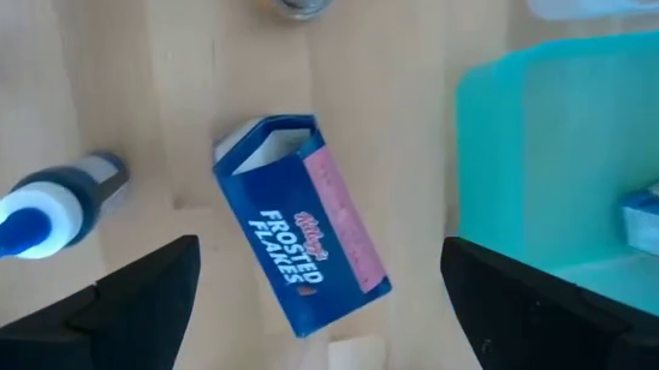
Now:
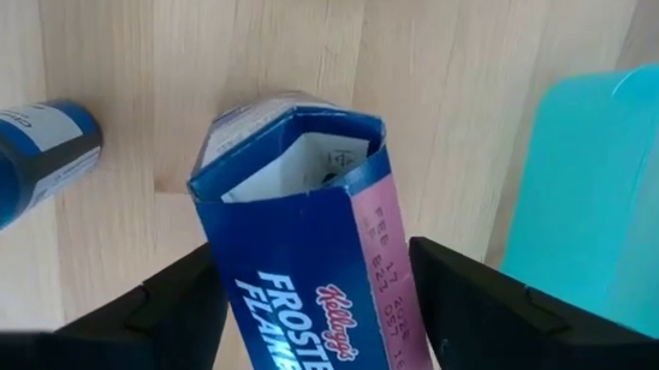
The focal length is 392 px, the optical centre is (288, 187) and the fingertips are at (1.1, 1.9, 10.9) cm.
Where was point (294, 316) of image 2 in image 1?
[285, 235]
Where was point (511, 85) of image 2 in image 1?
[430, 84]
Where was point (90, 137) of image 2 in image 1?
[122, 174]
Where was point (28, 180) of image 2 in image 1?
[96, 205]
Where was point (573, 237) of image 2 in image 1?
[497, 186]
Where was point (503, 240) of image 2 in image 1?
[455, 202]
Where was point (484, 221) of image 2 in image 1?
[436, 189]
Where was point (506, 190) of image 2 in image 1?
[448, 164]
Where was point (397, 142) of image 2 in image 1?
[351, 141]
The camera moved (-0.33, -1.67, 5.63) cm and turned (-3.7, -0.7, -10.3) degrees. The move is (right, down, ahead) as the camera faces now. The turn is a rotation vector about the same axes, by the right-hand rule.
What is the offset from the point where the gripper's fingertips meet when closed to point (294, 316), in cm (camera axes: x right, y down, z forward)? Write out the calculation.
In image 1: (285, 235)
Lens distortion: small
Corrected for the turn = (285, 235) rotated by (3.7, 0.7, 10.3) degrees = (284, 209)
Parallax in y = 209 - 316 = -107 px
Pixels from centre = 209 - 187 = 22 px
Depth = (focal length * move down - pixels from centre * move ahead) / parallax = (392 * (-1.67) - 22 * 5.63) / (-107) = (-654.64 - 123.86) / (-107) = -778.5 / (-107) = 7.3 cm
Right of the camera = (x - centre x) * depth / focal length = (294 - 288) * 7.3 / 392 = 0.1 cm
Down from the camera = (y - centre y) * depth / focal length = (316 - 187) * 7.3 / 392 = 2.4 cm
Offset = (right, down, depth) - fingertips = (0.1, 2.4, 7.3) - (1.1, 1.9, 10.9) = (-1.0, 0.5, -3.6) cm
Is that point where the fingertips would close? maybe
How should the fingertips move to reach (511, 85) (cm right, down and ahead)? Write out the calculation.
In image 1: (430, 84)
Lens distortion: small
Corrected for the turn = (430, 84) rotated by (3.7, 0.7, 10.3) degrees = (457, 84)
Parallax in x = 457 - 511 = -54 px
Pixels from centre = 457 - 288 = 169 px
Depth = (focal length * move right - pixels from centre * move ahead) / parallax = (392 * (-0.33) - 169 * 5.63) / (-54) = (-129.36 - 951.47) / (-54) = -1080.83 / (-54) = 20.0 cm
Right of the camera = (x - centre x) * depth / focal length = (511 - 288) * 20.0 / 392 = 11.4 cm
Down from the camera = (y - centre y) * depth / focal length = (85 - 187) * 20.0 / 392 = -5.2 cm
Offset = (right, down, depth) - fingertips = (11.4, -5.2, 20.0) - (1.1, 1.9, 10.9) = (10.3, -7.1, 9.1) cm
Is that point where the fingertips would close? no
